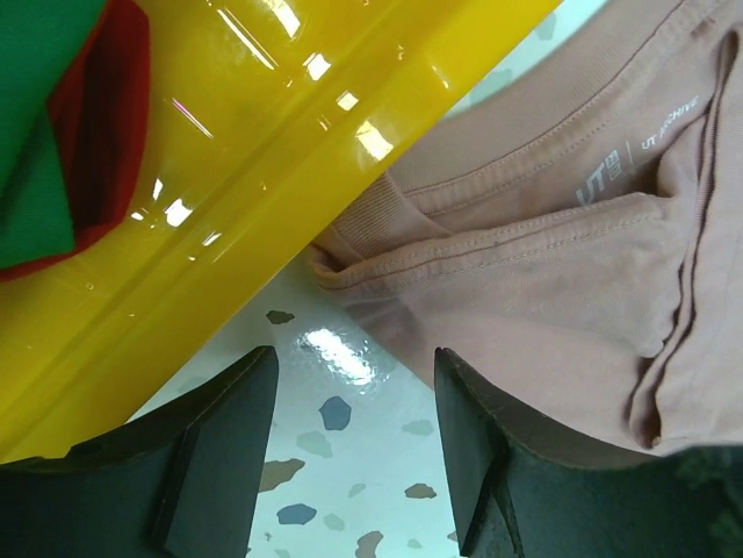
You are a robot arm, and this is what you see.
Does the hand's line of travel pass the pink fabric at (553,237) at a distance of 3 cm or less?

no

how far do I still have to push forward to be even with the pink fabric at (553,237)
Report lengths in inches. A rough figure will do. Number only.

1

